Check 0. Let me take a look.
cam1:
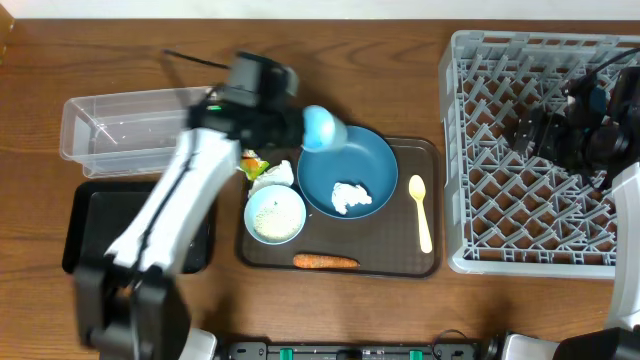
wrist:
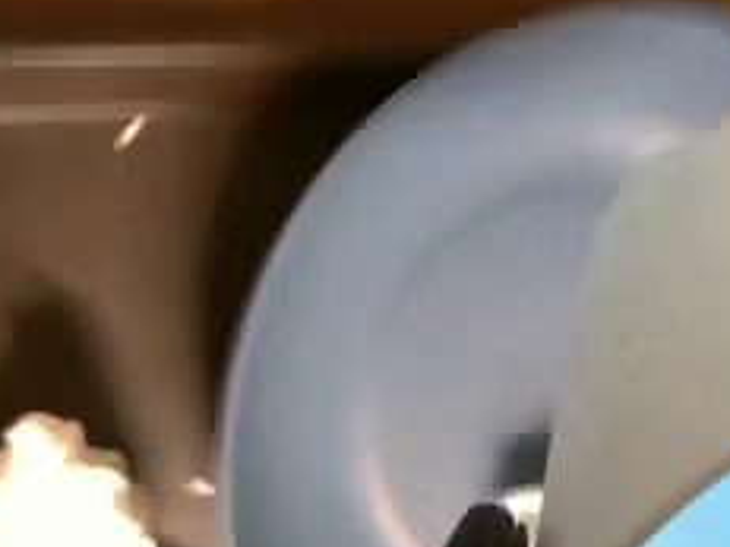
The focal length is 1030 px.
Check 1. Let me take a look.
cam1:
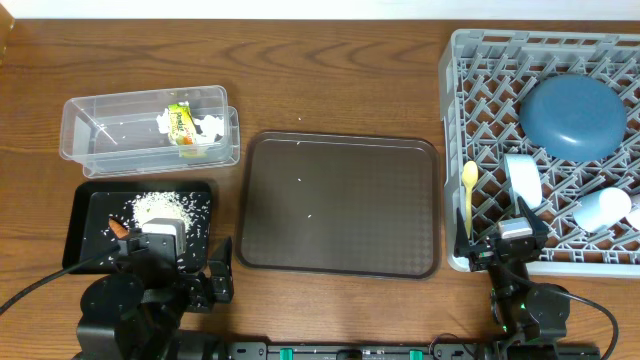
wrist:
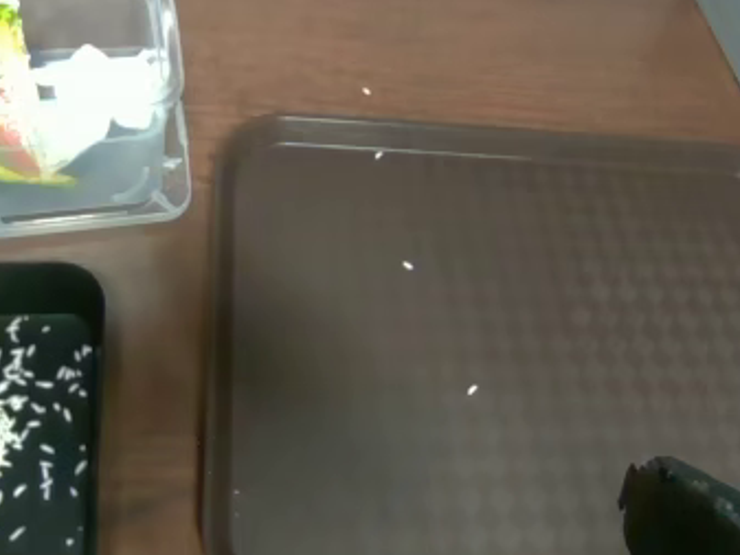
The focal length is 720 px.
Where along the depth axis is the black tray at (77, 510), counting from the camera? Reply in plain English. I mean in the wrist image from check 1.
Looking through the camera, the black tray at (77, 510) is about 327 mm away.
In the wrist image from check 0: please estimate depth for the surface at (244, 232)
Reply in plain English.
The camera depth at the surface at (244, 232) is 255 mm.
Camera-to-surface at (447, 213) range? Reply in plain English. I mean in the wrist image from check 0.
Relative to the camera, the surface at (447, 213) sits at a depth of 267 mm.
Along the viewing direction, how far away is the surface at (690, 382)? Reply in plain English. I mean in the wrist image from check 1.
Judging by eye, the surface at (690, 382) is 441 mm from the camera.
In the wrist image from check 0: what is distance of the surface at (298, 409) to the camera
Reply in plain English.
The surface at (298, 409) lies at roughly 257 mm from the camera.
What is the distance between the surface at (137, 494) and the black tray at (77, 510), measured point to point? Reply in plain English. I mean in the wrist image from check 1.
The estimated distance from the black tray at (77, 510) to the surface at (137, 494) is 28 mm.
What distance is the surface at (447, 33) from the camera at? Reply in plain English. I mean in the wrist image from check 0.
The surface at (447, 33) appears at a camera distance of 269 mm.
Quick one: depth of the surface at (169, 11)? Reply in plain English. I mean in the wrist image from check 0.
Relative to the camera, the surface at (169, 11) sits at a depth of 248 mm.
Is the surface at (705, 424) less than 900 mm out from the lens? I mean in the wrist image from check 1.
Yep
